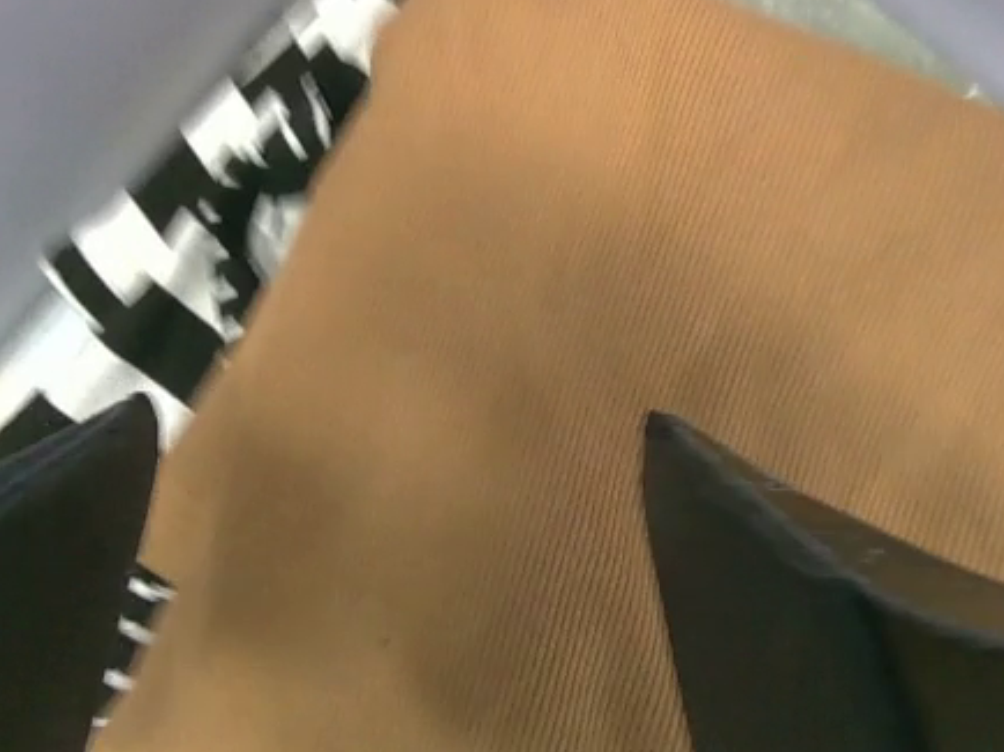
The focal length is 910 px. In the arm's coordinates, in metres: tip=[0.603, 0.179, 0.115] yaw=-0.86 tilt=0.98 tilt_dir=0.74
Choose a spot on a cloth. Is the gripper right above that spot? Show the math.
Cloth: pixel (614, 197)
Where the gripper would land: (415, 424)
Offset right in the image ≈ 0.042 m
Offset up in the image ≈ 0.049 m
Image right, in the arm's axes = (cos(yaw), sin(yaw)) = (cos(-0.86), sin(-0.86)) = (0.652, -0.758)
Image up, in the arm's axes = (-sin(yaw), cos(yaw)) = (0.758, 0.652)
Move = offset right * image right + offset up * image up = 0.042 * (0.652, -0.758) + 0.049 * (0.758, 0.652) = (0.065, 0.000) m
Target = tip + move = (0.603, 0.179) + (0.065, 0.000) = (0.668, 0.179) m
Distance to move = sqrt(0.065^2 + 0.000^2) = 0.065 m
Lined up (within 0.02 m)? 0.065 >= 0.02, so no
